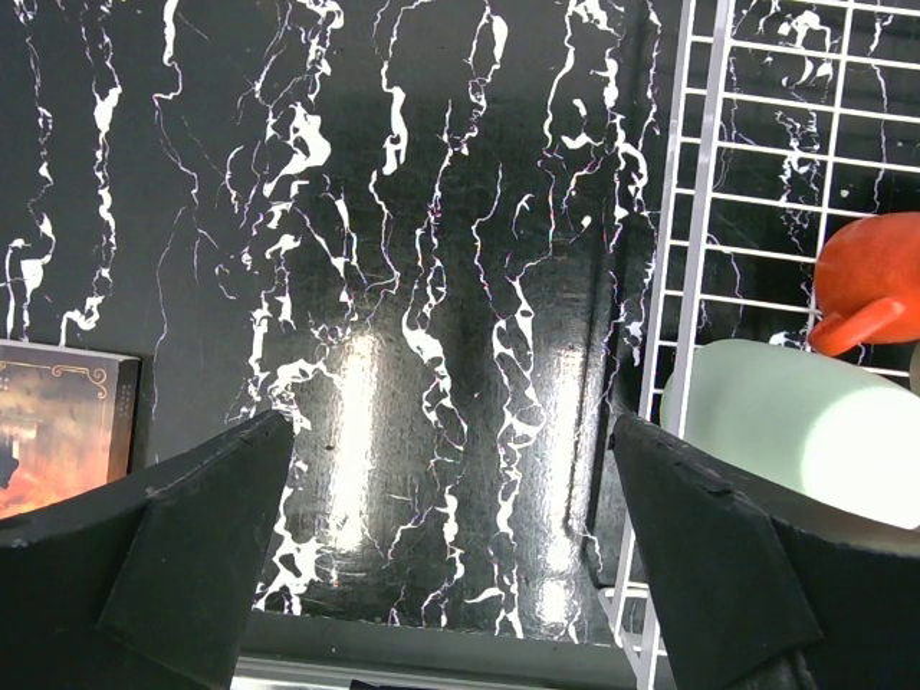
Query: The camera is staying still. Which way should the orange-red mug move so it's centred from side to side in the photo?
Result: left
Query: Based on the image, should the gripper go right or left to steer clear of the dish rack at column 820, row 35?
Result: left
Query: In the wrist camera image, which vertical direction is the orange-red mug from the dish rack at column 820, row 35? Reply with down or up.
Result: down
